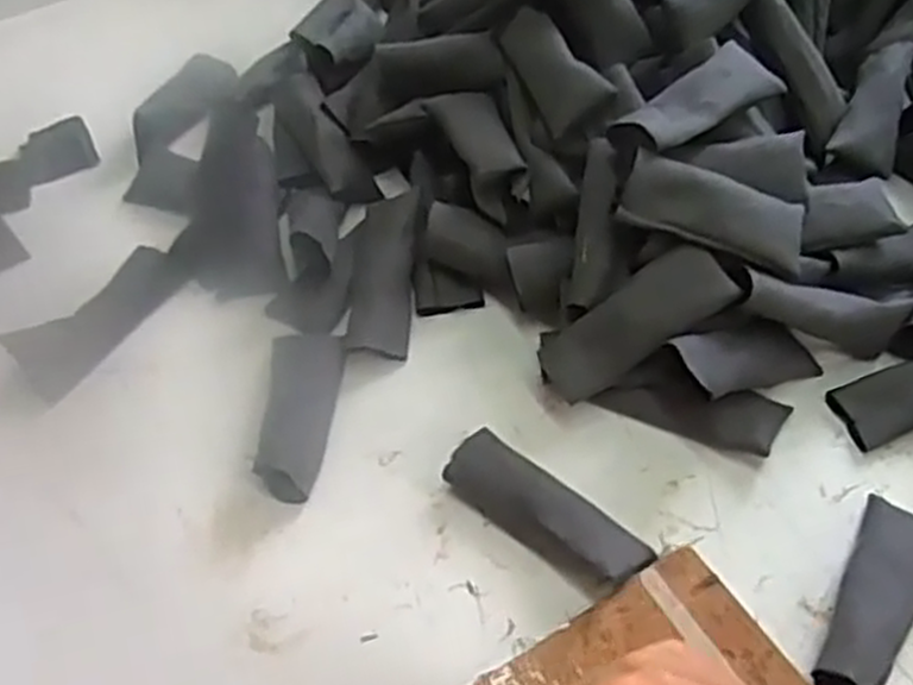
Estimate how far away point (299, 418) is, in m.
0.48
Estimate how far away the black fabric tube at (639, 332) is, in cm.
49.3
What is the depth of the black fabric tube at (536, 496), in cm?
45.8
